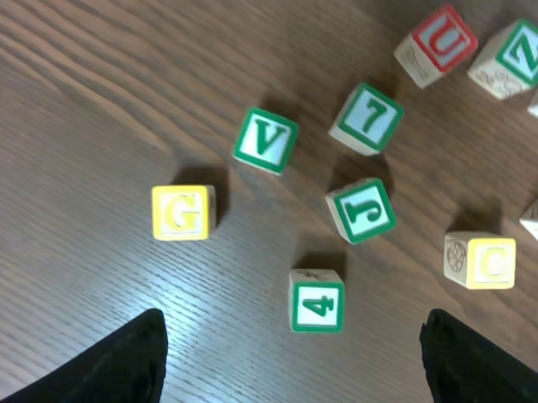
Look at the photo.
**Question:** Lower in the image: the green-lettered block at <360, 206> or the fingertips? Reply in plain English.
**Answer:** The fingertips are lower in the image.

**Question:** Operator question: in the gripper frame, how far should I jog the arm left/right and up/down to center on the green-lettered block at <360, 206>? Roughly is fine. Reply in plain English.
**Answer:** The sideways and vertical offset from the gripper's axis to the green-lettered block at <360, 206> is 40 mm to the right and 22 mm down.

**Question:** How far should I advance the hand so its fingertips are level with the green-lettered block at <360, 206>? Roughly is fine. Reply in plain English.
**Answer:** 116 mm in the pointing direction.

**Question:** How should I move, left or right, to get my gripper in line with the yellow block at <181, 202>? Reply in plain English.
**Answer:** My answer: left.

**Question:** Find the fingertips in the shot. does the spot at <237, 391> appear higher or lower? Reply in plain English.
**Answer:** In the shot, the spot at <237, 391> appears lower than the fingertips.

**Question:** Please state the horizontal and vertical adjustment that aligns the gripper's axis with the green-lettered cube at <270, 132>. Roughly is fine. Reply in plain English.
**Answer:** Approximately 11 mm to the left and 17 mm up.

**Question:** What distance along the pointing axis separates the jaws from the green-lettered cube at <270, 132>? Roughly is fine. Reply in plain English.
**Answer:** 129 mm.

